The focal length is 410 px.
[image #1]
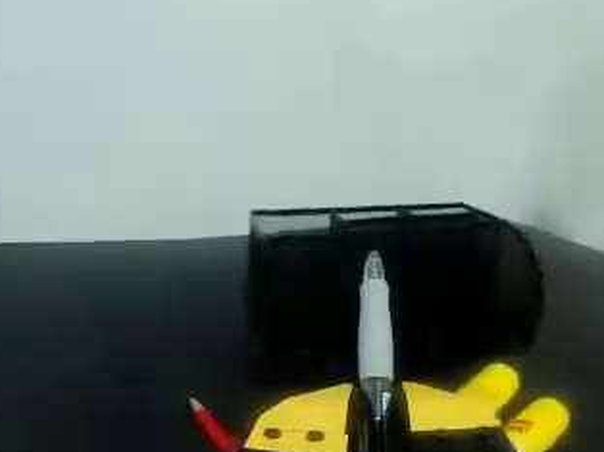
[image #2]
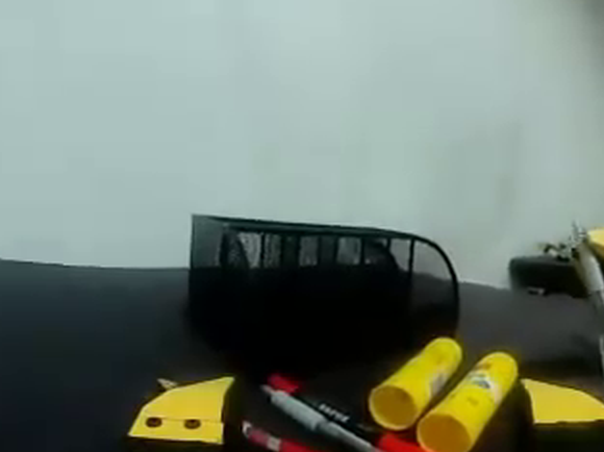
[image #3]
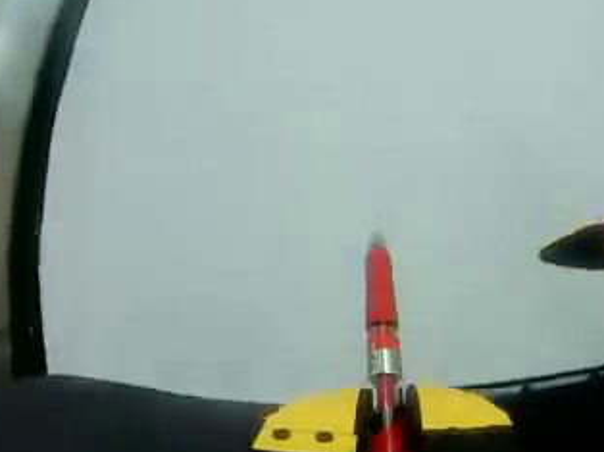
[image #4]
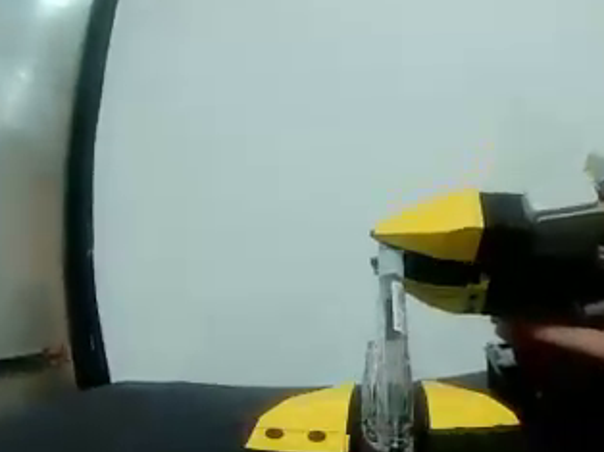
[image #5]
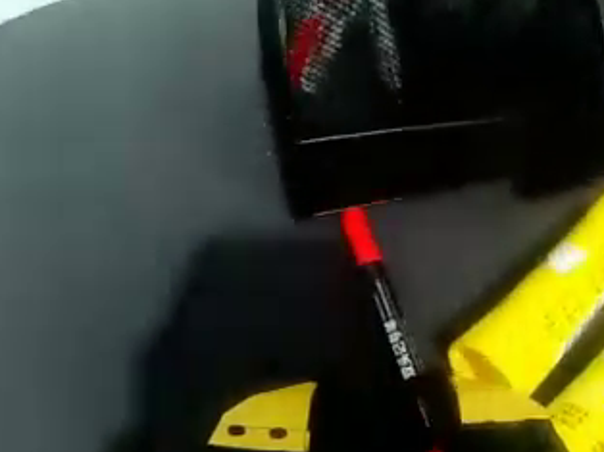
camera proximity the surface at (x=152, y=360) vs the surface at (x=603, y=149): surface at (x=152, y=360)
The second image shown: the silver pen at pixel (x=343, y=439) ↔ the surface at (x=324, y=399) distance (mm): 53
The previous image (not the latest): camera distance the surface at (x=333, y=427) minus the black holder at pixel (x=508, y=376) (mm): -166
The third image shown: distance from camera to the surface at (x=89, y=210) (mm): 687
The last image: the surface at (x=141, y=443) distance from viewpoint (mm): 116
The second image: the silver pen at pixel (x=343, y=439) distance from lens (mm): 181
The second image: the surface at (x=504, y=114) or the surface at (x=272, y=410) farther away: surface at (x=504, y=114)
